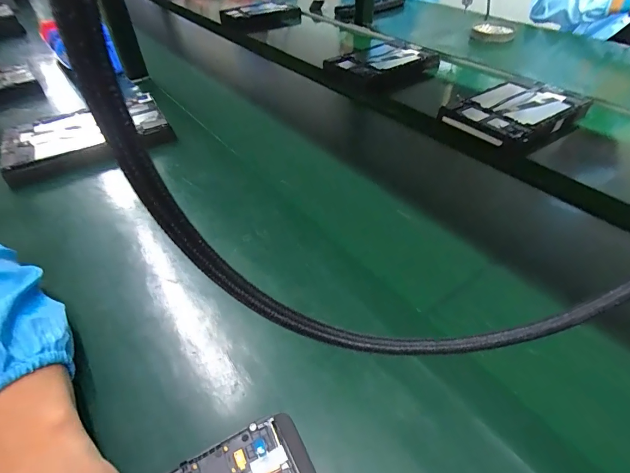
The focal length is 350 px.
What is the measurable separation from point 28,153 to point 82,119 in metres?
0.107

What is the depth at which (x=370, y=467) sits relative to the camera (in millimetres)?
264

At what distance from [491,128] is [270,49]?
2.077 ft

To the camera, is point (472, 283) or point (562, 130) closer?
point (472, 283)

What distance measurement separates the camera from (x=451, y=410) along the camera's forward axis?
0.921ft

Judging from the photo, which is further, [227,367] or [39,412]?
[227,367]

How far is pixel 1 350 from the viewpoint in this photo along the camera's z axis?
23.7 cm

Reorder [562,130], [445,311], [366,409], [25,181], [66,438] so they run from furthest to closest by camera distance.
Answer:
[562,130] → [25,181] → [445,311] → [366,409] → [66,438]

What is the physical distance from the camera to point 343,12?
1.173m

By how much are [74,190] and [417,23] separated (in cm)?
124.7

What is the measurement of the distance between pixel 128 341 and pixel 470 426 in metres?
0.307

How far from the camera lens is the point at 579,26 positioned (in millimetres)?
978

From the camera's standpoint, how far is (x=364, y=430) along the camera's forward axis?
278mm

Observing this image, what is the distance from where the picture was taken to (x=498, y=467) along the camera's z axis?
252 millimetres

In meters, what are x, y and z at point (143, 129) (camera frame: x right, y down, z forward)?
(-0.280, -0.174, 0.570)

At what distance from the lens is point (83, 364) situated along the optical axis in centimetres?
30.1

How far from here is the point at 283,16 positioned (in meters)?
1.098

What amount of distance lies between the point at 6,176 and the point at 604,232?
2.625ft

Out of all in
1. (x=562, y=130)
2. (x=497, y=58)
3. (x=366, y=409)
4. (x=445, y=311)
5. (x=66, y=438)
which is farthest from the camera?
(x=497, y=58)

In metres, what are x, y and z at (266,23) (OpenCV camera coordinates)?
(-0.152, -0.671, 1.102)

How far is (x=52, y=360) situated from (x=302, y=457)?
0.197 m

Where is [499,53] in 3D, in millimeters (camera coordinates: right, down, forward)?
(566, -561, 1072)

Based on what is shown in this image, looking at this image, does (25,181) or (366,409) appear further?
(25,181)
